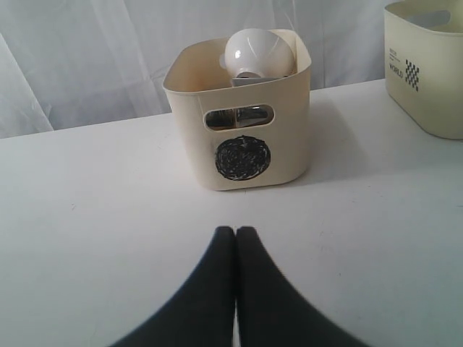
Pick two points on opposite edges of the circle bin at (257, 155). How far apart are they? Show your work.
Real size ~ 15.5 cm
Edges: (176, 122), (308, 102)
Size in the image = sqrt((308 - 176)**2 + (122 - 102)**2) = 134 px
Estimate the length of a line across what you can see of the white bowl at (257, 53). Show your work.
Real size ~ 10.2 cm
Edges: (225, 53), (292, 53)
Size in the image = 292 - 225 = 67 px
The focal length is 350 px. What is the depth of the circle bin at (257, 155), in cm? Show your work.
Distance = focal length * real size / size in the image = 350 * 15.5 / 134 = 40.5 cm
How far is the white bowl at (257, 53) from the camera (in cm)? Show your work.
Distance = focal length * real size / size in the image = 350 * 10.2 / 67 = 53.3 cm
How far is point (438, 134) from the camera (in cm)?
48.2
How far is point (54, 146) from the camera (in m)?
0.69
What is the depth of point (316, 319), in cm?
6.8
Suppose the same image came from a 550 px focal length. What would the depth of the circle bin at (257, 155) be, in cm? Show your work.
Distance = focal length * real size / size in the image = 550 * 15.5 / 134 = 63.6 cm
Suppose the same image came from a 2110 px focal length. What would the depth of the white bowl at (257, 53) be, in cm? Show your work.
Distance = focal length * real size / size in the image = 2110 * 10.2 / 67 = 321.2 cm
